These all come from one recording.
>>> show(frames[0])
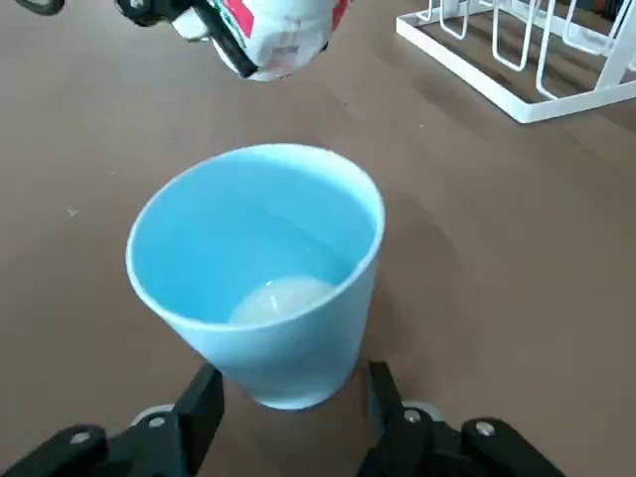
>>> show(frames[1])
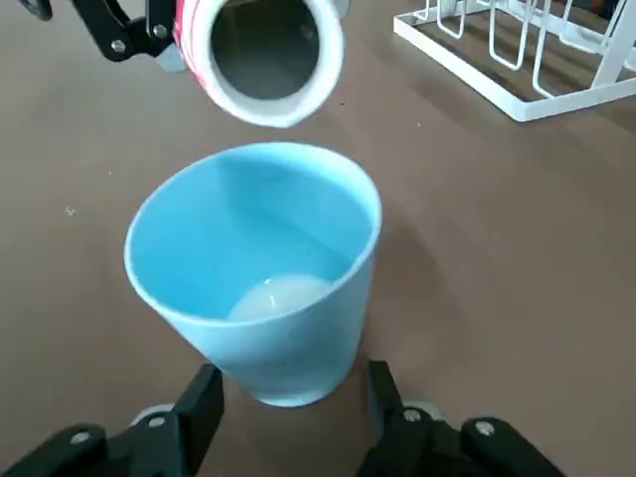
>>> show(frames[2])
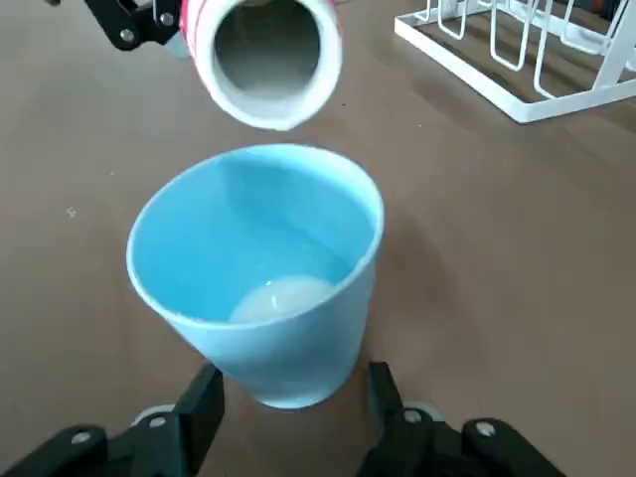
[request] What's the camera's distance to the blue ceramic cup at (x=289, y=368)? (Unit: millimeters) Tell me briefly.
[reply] 113mm, roughly.
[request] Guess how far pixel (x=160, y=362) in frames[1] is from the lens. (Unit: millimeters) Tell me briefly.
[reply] About 178mm from the camera.
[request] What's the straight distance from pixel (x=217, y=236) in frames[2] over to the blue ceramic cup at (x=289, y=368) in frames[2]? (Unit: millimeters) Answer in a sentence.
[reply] My estimate is 59mm.
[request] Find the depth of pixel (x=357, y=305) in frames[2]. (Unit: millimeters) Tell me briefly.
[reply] Maybe 109mm.
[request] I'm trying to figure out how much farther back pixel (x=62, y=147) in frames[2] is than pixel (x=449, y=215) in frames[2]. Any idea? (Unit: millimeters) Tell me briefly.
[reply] Looks like 104mm.
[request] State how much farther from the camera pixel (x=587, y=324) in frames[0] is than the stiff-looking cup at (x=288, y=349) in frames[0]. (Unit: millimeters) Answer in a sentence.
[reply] Pixel (x=587, y=324) in frames[0] is 68mm farther back.
